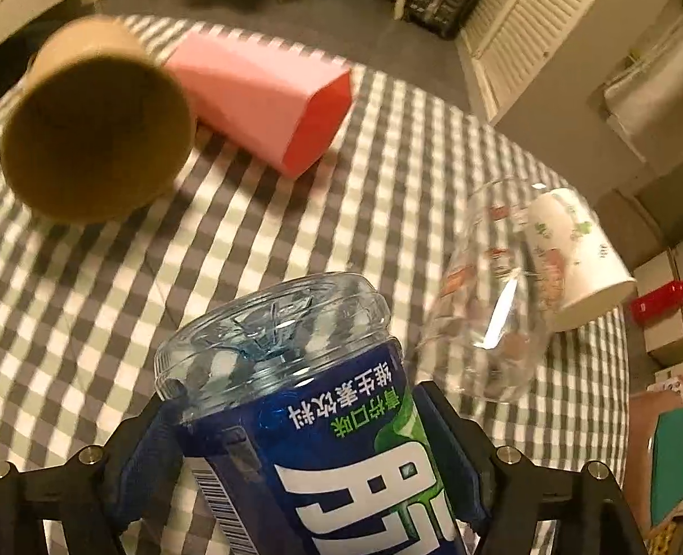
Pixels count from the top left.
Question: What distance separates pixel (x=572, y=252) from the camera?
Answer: 18.0cm

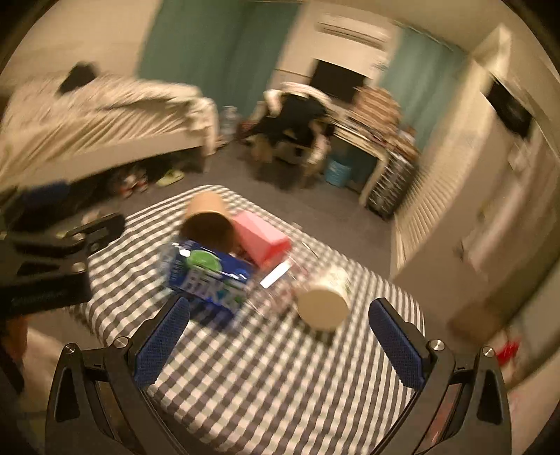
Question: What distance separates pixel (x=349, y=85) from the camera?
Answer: 208.1cm

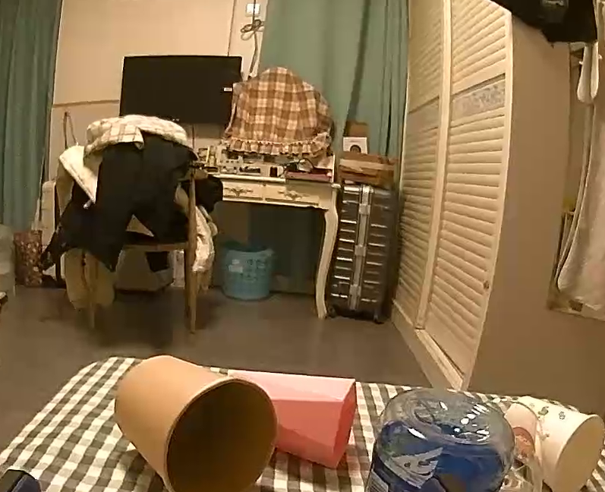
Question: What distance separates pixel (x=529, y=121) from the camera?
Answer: 123.0cm

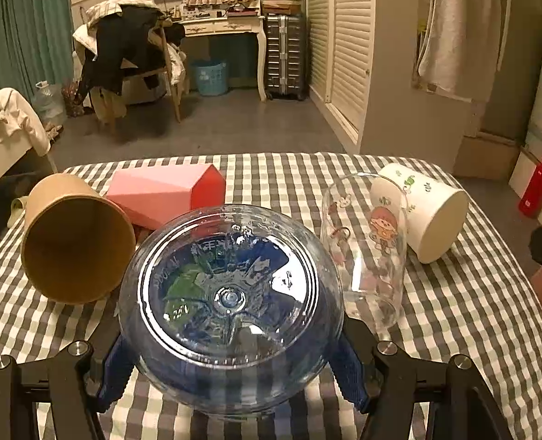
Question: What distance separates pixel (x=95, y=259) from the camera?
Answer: 20.3cm

